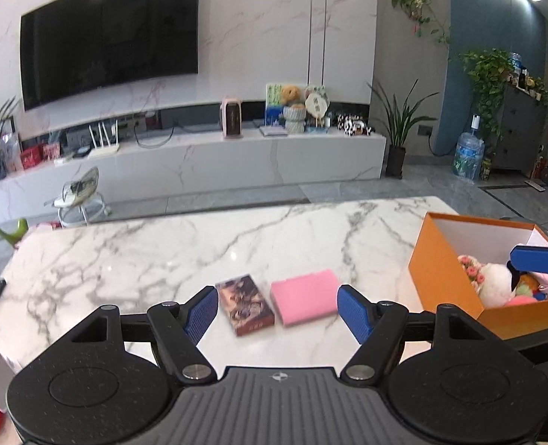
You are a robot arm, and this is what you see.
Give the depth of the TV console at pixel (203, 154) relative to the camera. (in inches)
58.3 in

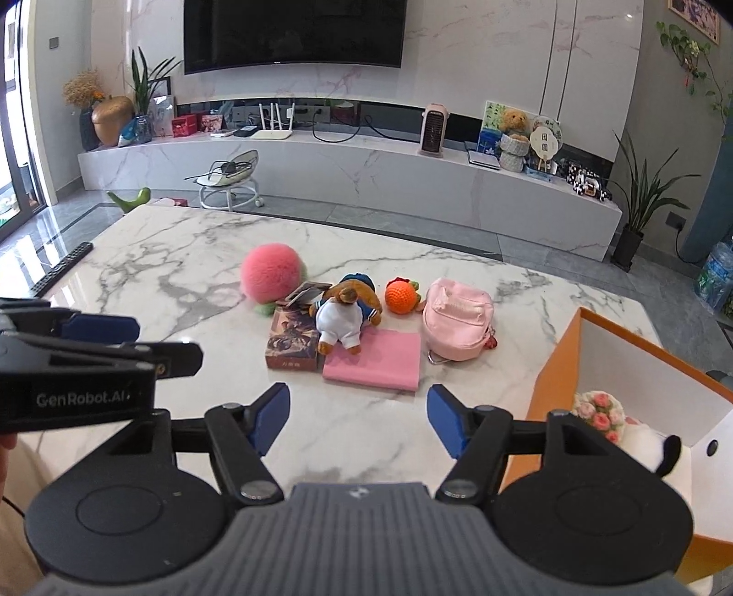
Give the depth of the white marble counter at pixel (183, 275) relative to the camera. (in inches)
20.3 in

